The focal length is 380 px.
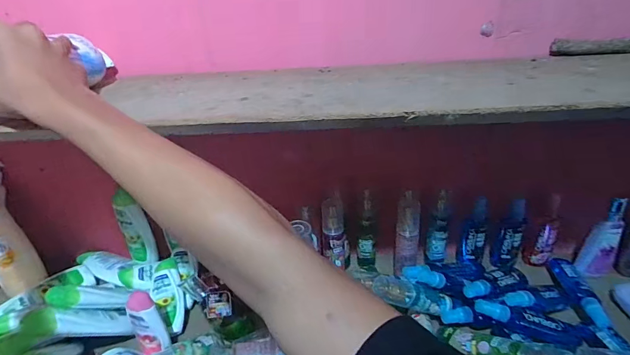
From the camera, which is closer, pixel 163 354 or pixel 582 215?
pixel 163 354

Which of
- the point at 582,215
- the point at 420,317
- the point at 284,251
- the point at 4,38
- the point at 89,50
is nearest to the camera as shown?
the point at 284,251

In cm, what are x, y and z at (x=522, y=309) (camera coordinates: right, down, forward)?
(29.0, 18.4, 52.5)

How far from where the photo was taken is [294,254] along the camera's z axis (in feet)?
0.860

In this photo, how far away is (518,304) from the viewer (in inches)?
20.73

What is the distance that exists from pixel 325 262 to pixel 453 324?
14.43 inches

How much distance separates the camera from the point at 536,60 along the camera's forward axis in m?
0.512

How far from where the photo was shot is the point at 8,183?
2.271 ft

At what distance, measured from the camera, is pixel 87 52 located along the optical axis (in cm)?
48.0

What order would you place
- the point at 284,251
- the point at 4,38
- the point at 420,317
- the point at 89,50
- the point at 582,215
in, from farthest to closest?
the point at 582,215
the point at 420,317
the point at 89,50
the point at 4,38
the point at 284,251

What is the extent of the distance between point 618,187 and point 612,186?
0.038ft

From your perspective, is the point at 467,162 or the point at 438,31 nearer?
the point at 438,31

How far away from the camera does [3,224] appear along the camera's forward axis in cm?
61.4

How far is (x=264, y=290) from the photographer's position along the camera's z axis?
0.263m

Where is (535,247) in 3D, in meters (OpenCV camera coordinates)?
(0.396, 0.125, 0.673)

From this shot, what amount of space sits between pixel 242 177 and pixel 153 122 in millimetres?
298

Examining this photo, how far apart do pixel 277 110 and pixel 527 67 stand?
32.9cm

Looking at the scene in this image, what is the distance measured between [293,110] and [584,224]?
1.834 ft

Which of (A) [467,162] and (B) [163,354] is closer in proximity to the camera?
(B) [163,354]

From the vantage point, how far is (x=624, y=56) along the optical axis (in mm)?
461

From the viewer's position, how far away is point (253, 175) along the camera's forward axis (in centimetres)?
64.7

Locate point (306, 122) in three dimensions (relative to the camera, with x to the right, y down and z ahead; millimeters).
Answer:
(-7, -50, 346)

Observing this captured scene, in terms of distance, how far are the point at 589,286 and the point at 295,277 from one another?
1.887 feet
